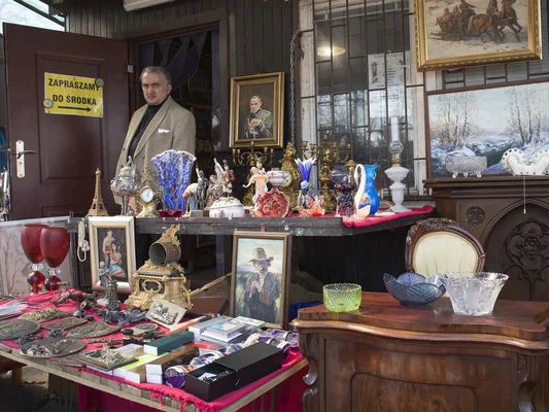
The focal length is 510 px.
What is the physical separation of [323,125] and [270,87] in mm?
580

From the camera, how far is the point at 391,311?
1.43 m

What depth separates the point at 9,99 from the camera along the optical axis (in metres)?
4.35

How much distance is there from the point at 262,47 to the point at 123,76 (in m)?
1.51

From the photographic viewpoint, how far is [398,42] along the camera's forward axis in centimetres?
378

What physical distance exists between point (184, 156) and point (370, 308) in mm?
1627

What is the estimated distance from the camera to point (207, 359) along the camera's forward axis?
1605 mm

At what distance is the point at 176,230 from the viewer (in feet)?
7.71

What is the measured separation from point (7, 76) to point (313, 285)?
10.2ft

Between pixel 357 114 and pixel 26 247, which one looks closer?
pixel 26 247

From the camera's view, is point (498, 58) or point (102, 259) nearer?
point (102, 259)

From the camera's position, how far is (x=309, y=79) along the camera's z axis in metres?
4.10

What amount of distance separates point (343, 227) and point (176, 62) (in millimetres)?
3679

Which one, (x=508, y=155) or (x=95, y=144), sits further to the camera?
(x=95, y=144)

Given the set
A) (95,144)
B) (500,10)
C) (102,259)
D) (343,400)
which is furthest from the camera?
(95,144)

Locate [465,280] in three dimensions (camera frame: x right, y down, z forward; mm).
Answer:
(510, 200, 1343)

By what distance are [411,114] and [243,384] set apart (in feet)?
9.14

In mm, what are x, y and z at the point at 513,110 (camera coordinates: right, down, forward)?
(1593, -635, 3338)

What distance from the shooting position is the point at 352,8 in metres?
3.93

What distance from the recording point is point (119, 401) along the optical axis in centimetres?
252

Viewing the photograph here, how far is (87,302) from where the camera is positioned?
244 centimetres

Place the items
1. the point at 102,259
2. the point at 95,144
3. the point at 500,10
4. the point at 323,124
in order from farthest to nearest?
the point at 95,144 > the point at 323,124 > the point at 500,10 > the point at 102,259

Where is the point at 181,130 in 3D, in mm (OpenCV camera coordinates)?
(-739, -604, 4048)
